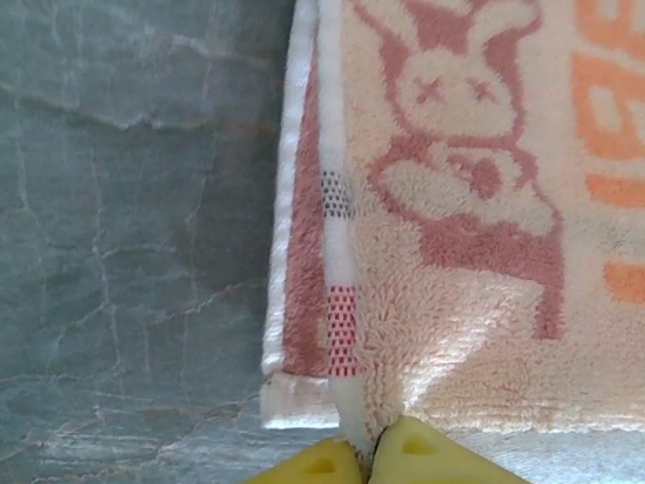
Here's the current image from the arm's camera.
What's the distance from my viewpoint to the point at (622, 293)? (Unit: m)
Answer:
Approx. 0.144 metres.
From this vantage point, how far off is the point at (514, 171)? (Unit: m)
Answer:
Approx. 0.144 metres.
From this vantage point, how far off is the point at (562, 152)? (Unit: m)
Answer:
Approx. 0.150 metres.
does the point at (66, 171) exceed 0.3 metres in distance from the camera
Answer:
No.
depth from camera for the point at (54, 306)
(Unit: m)
Answer:
Approx. 0.141 metres.
the depth at the point at (226, 37)? (Unit: m)
Answer:
Approx. 0.142 metres.
Estimate depth: the point at (269, 378). (Unit: m)
Answer:
Approx. 0.143 metres.
